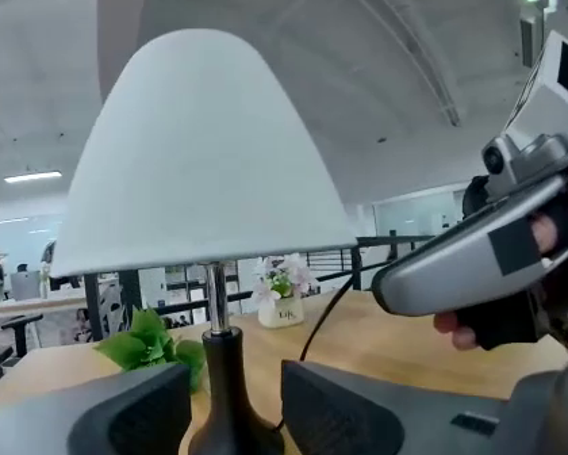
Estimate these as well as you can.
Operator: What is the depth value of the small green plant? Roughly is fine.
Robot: 24 cm
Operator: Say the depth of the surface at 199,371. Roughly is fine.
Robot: 28 cm
